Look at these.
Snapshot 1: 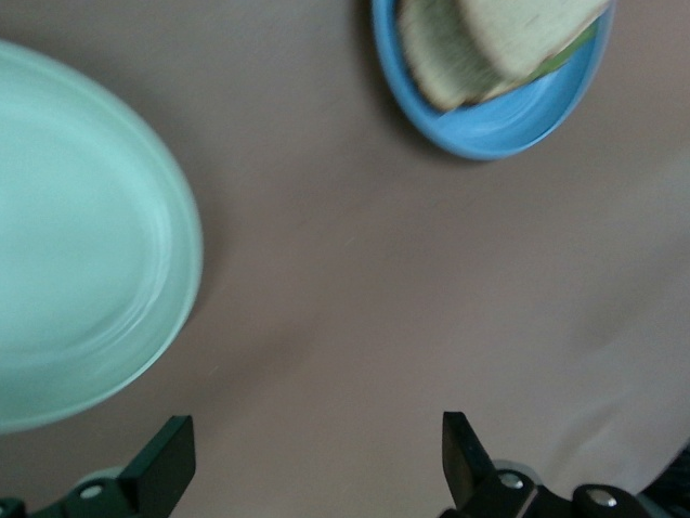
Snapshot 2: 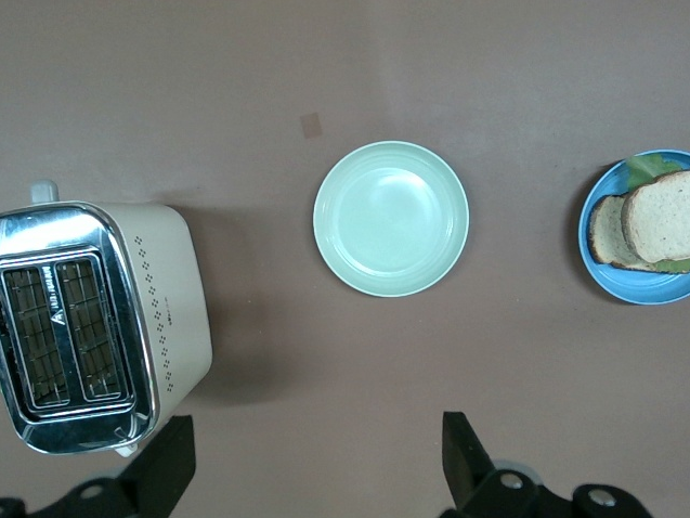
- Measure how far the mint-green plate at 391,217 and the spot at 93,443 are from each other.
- Somewhere around 41.6cm.
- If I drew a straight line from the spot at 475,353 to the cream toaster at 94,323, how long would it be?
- 46.4cm or so.
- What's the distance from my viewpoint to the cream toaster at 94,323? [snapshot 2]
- Close to 42.1cm.
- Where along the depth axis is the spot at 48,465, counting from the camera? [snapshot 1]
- The spot at 48,465 sits about 27.0cm away.
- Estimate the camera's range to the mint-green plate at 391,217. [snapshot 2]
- It's 55.3cm away.
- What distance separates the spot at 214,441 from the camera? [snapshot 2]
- 60.3cm or so.
